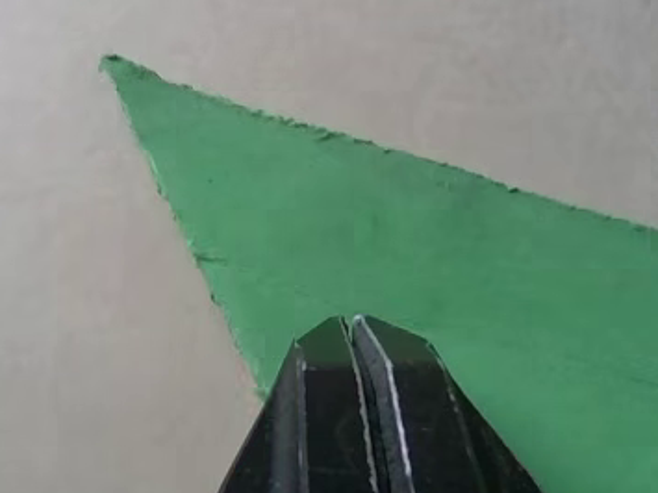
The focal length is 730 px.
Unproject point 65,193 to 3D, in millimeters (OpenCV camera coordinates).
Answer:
(-45, -9, 124)

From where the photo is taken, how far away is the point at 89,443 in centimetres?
10.1

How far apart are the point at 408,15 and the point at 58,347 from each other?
3.86 inches

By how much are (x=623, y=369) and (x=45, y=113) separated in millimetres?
108

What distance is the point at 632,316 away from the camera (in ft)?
0.36

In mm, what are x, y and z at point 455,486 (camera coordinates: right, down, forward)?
(11, 21, 62)

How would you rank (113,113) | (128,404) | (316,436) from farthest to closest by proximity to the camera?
(113,113) → (128,404) → (316,436)

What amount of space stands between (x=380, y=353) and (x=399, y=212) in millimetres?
45

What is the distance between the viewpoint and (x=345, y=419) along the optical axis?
6.7 cm

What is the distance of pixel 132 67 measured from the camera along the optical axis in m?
0.14

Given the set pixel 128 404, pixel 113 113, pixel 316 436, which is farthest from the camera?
pixel 113 113

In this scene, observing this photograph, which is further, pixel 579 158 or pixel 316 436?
pixel 579 158

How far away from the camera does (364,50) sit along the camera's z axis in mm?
148

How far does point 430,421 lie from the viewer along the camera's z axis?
0.07 meters

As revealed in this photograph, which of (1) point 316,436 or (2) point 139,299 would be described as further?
(2) point 139,299

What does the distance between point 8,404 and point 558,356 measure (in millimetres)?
80

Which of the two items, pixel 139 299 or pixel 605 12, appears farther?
pixel 605 12

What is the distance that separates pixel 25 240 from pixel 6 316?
0.047 ft

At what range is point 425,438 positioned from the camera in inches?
2.58

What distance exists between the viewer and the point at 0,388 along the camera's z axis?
0.10 meters

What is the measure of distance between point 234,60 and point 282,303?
5.9 centimetres

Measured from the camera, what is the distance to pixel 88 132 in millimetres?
132

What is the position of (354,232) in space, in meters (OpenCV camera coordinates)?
(0.004, -0.002, 0.114)
